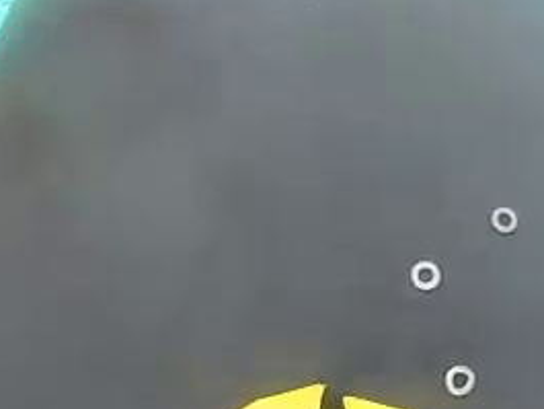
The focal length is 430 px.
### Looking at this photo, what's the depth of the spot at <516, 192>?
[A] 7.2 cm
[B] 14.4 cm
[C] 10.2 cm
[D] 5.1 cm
B

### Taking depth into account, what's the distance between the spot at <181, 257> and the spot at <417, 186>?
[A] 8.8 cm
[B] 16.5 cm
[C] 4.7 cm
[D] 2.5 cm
A

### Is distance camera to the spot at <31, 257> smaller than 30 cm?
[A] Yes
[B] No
A

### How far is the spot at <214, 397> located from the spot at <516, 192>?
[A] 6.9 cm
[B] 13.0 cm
B

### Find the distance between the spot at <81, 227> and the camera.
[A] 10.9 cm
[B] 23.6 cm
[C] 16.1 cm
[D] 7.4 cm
C

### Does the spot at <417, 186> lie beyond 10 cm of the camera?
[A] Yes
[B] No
A

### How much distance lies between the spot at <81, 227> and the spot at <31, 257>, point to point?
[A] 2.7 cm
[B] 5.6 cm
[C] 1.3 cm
A

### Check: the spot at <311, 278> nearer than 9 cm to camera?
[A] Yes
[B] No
B

